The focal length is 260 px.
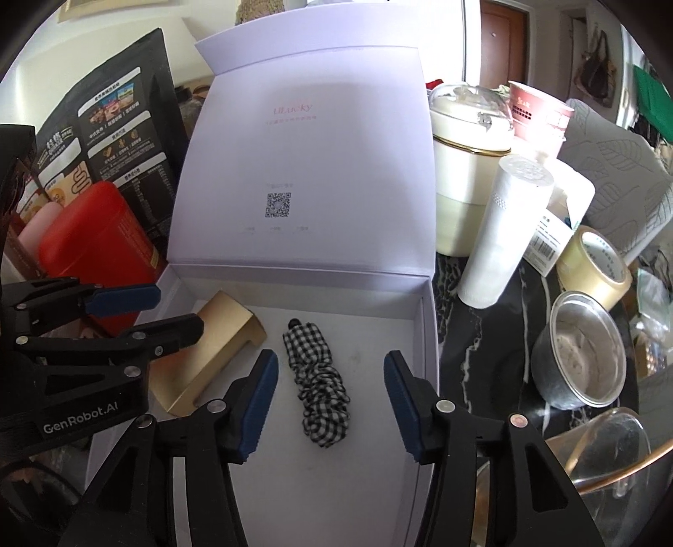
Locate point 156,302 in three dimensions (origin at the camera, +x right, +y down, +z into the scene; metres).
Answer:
(-0.125, 0.011, 0.155)

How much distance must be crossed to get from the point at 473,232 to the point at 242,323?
0.669 feet

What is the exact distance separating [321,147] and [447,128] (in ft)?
0.320

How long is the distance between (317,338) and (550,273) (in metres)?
0.270

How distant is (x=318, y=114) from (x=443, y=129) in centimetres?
9.8

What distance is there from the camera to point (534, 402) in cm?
14.7

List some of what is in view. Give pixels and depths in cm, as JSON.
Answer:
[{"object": "soft checked umbrella", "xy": [318, 383], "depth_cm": 15.6}]

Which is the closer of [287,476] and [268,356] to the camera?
[268,356]

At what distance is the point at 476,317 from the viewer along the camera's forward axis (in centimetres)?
20.4

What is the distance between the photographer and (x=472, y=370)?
17.6cm

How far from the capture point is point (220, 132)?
0.635 feet

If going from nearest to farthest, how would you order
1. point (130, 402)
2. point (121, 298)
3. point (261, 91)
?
point (130, 402)
point (121, 298)
point (261, 91)

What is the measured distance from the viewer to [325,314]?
0.215 meters

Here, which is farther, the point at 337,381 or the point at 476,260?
the point at 476,260

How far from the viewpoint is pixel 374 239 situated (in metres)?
0.168

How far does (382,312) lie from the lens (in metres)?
0.202

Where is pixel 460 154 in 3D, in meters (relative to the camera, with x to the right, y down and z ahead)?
(0.097, -0.100, 0.158)

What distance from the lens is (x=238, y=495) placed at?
13.2 cm
